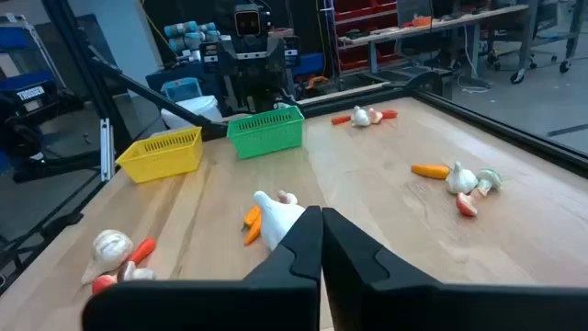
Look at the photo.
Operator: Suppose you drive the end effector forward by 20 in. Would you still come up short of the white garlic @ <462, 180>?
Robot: no
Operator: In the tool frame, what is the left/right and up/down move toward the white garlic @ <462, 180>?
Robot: right by 18.9 cm / down by 8.4 cm
